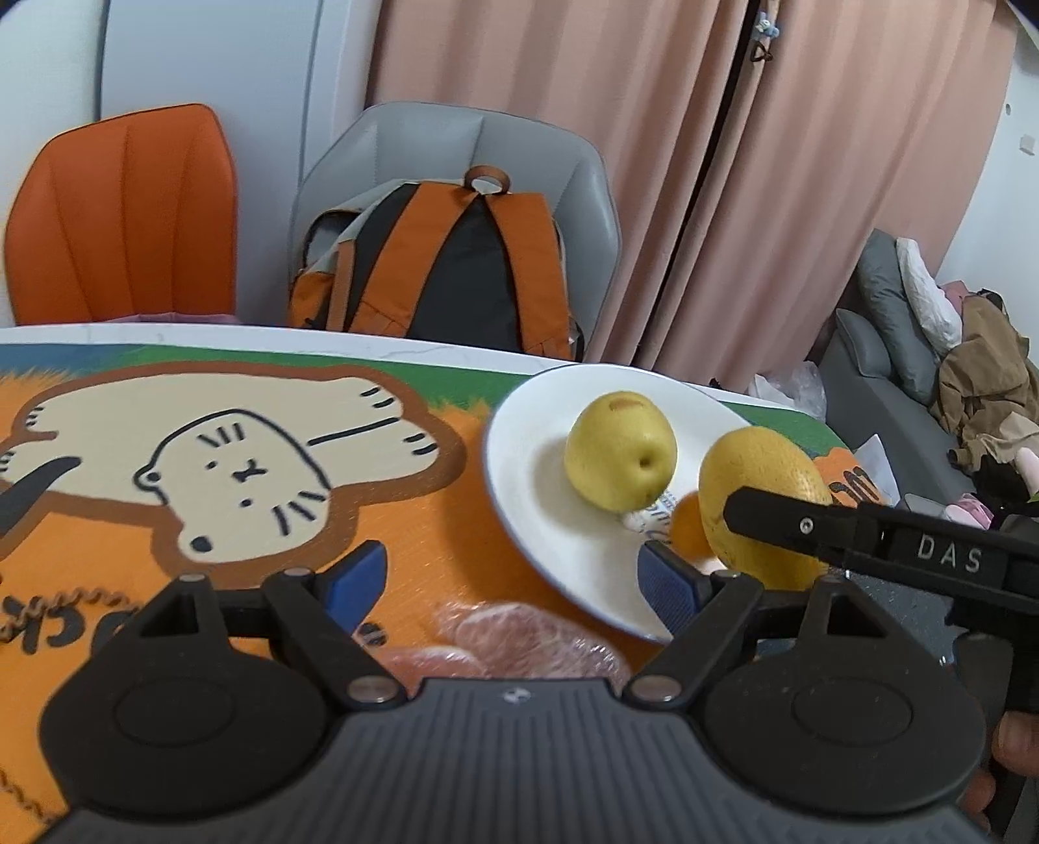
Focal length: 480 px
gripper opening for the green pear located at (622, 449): 6.0 centimetres
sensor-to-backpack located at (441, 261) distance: 55.4 centimetres
